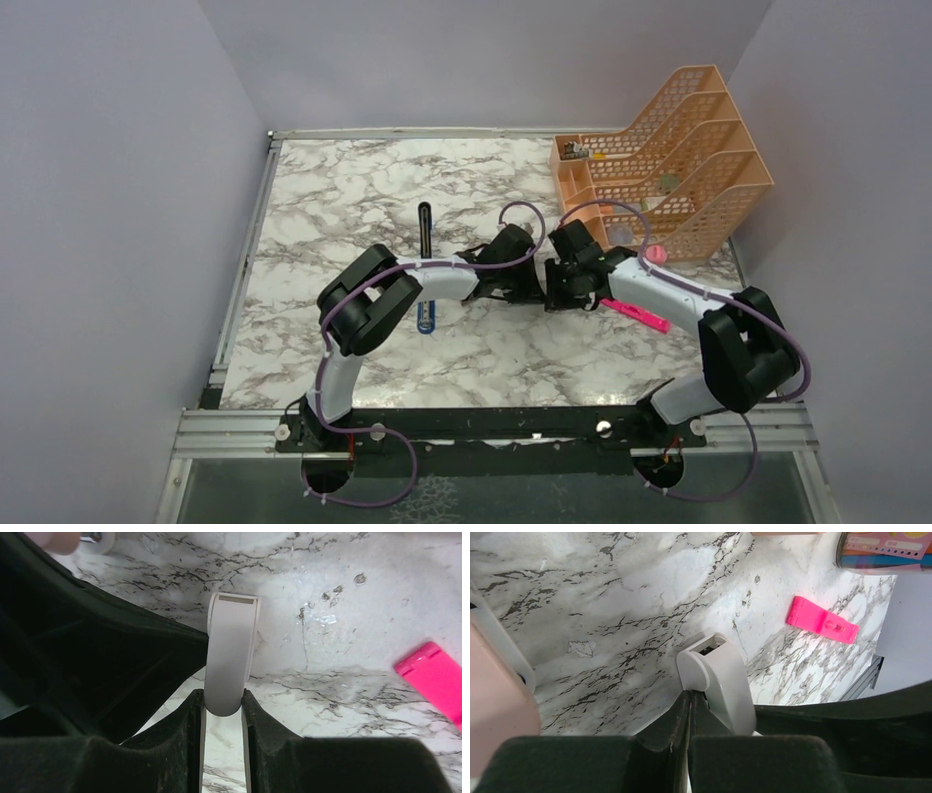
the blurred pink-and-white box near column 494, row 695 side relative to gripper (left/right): left
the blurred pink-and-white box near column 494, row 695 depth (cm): 5.7
